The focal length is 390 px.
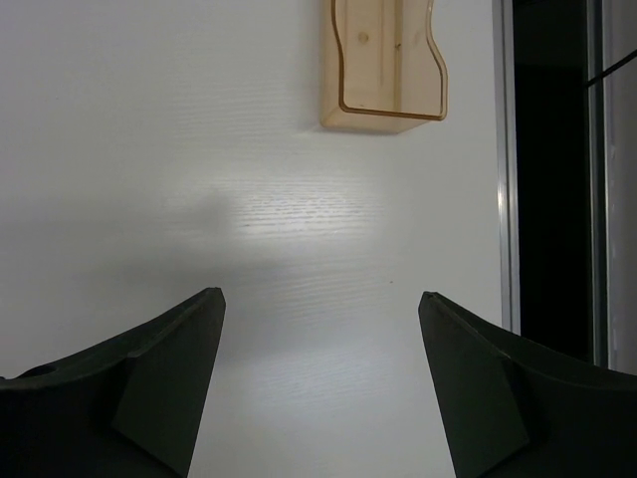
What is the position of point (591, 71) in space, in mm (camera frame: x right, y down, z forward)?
(309, -201, 450)

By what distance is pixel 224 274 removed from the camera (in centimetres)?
30.3

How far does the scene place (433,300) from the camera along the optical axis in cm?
13.1

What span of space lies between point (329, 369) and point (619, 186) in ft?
1.327

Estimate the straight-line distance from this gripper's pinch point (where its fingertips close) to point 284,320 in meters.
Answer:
0.177

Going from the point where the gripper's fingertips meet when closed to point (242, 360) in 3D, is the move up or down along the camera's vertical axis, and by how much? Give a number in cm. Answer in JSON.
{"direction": "down", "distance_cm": 7.1}

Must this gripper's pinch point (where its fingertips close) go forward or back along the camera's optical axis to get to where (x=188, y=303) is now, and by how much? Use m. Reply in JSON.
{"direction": "back", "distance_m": 0.023}

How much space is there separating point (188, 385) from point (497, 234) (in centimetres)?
33.0

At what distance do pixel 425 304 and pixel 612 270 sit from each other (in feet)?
1.474

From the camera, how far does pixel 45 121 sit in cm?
26.5

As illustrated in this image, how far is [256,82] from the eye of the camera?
30.1 centimetres

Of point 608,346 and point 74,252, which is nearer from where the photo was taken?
point 74,252

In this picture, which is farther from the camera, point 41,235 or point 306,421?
point 306,421

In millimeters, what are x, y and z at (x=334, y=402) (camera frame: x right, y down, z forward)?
(8, 136, 334)

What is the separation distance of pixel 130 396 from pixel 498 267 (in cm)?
35.5

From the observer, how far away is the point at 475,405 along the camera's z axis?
0.309 feet

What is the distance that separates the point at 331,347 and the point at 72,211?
0.221m

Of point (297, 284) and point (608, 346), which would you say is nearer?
point (297, 284)

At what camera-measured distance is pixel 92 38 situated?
26.9 centimetres

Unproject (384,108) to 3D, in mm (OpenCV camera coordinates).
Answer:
(50, -115, 330)

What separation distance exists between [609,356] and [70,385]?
57.2cm

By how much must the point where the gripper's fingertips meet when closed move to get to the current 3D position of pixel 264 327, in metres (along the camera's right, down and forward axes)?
(-0.046, 0.045, 0.165)

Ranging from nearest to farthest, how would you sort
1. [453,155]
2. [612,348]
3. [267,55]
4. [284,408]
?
[267,55] < [284,408] < [453,155] < [612,348]

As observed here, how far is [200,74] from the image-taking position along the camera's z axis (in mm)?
290

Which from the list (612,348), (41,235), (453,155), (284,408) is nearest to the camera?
(41,235)

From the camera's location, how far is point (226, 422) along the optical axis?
31.0 centimetres

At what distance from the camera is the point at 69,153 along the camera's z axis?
27.0 cm
